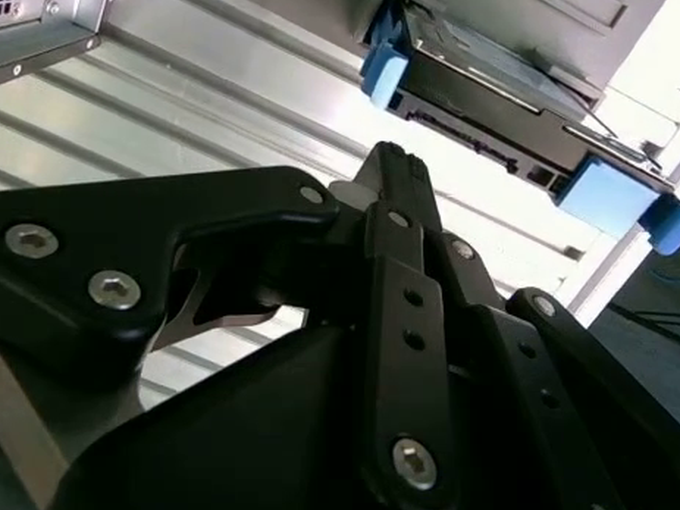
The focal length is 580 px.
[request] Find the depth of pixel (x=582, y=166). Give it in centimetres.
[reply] around 18.5cm
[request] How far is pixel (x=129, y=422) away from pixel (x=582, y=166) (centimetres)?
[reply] around 16.4cm
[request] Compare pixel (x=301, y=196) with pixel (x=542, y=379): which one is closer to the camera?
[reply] pixel (x=542, y=379)
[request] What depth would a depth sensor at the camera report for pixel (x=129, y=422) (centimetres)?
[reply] around 6.6cm
